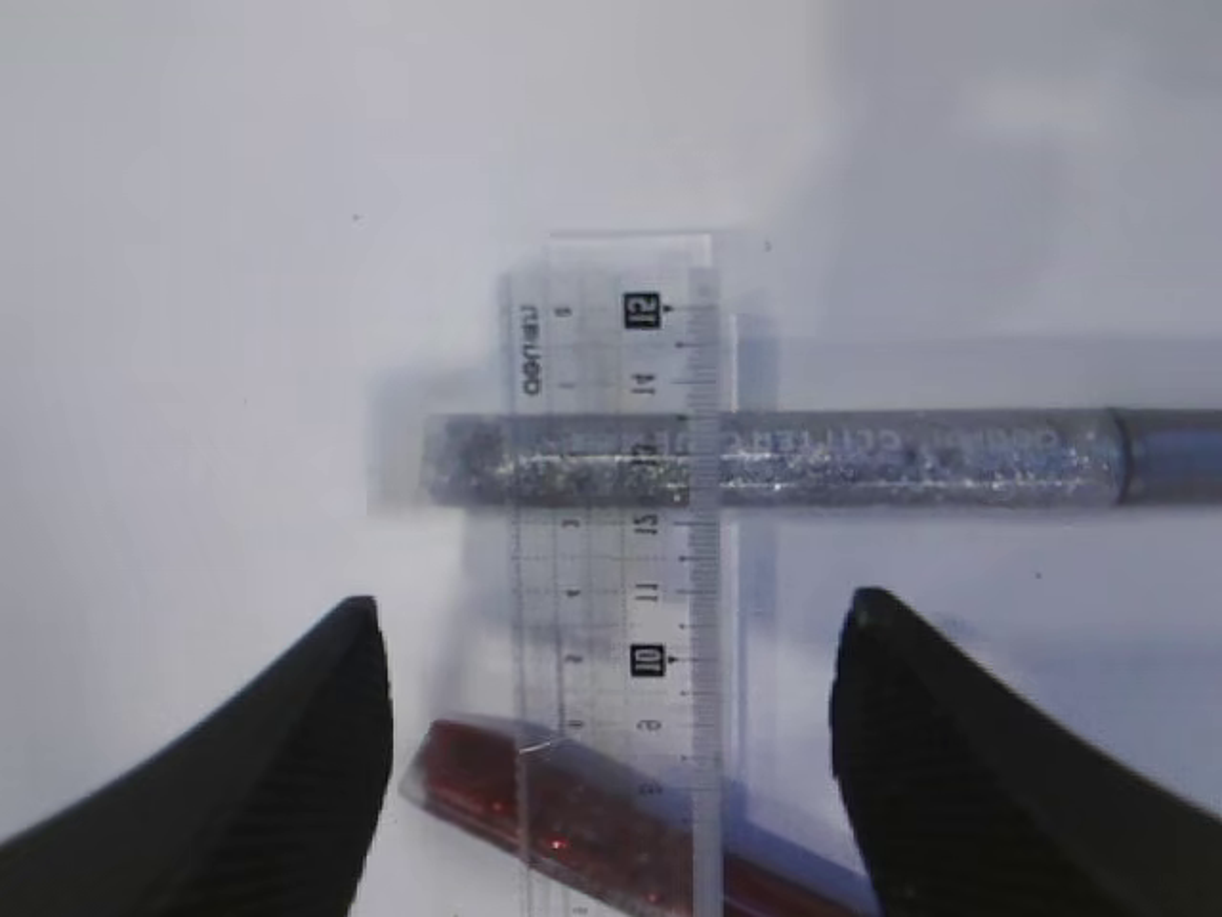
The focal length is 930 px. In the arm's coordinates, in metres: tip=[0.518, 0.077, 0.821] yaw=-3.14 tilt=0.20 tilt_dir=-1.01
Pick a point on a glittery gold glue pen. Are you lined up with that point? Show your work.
Glittery gold glue pen: pixel (764, 461)
Where the gripper would land: (613, 571)
Offset right in the image ≈ 0.021 m
Offset up in the image ≈ 0.016 m
Image right, in the arm's axes = (cos(yaw), sin(yaw)) = (cos(-3.14), sin(-3.14)) = (-1.000, -0.002)
Image up, in the arm's axes = (-sin(yaw), cos(yaw)) = (0.002, -1.000)
Move = offset right * image right + offset up * image up = 0.021 * (-1.000, -0.002) + 0.016 * (0.002, -1.000) = (-0.021, -0.016) m
New position = tip + move = (0.518, 0.077) + (-0.021, -0.016) = (0.497, 0.061) m
Length of the move = sqrt((-0.021)^2 + (-0.016)^2) = 0.026 m
Lined up (within 0.02 m)? 0.026 >= 0.02, so no
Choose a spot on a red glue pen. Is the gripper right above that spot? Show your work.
Red glue pen: pixel (594, 831)
Where the gripper would land: (613, 571)
Offset right in the image ≈ -0.003 m
Offset up in the image ≈ -0.043 m
Image right, in the arm's axes = (cos(yaw), sin(yaw)) = (cos(-3.14), sin(-3.14)) = (-1.000, -0.002)
Image up, in the arm's axes = (-sin(yaw), cos(yaw)) = (0.002, -1.000)
Move = offset right * image right + offset up * image up = -0.003 * (-1.000, -0.002) + (-0.043) * (0.002, -1.000) = (0.003, 0.043) m
New position = tip + move = (0.518, 0.077) + (0.003, 0.043) = (0.521, 0.120) m
Length of the move = sqrt(0.003^2 + 0.043^2) = 0.043 m
Lined up (within 0.02 m)? 0.043 >= 0.02, so no
